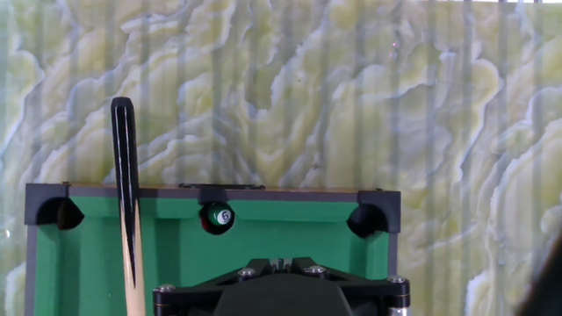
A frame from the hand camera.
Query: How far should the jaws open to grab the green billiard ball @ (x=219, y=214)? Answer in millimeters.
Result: 25 mm
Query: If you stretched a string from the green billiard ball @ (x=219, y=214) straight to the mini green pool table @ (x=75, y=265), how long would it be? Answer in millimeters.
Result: 149 mm
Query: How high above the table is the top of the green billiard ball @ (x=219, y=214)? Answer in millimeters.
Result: 56 mm
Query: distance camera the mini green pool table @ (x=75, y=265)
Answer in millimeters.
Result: 391 mm
